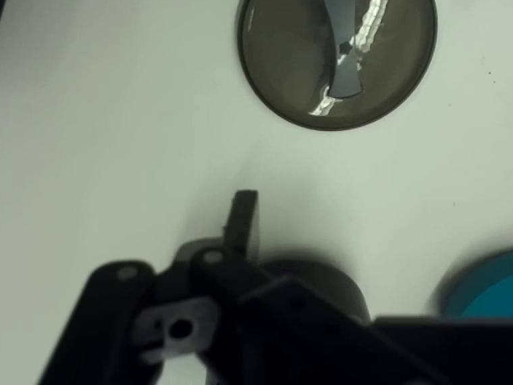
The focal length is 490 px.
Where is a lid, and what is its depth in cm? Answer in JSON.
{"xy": [337, 29], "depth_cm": 27.0}
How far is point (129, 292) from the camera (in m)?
0.102
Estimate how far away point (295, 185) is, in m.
0.323
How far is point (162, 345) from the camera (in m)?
0.114
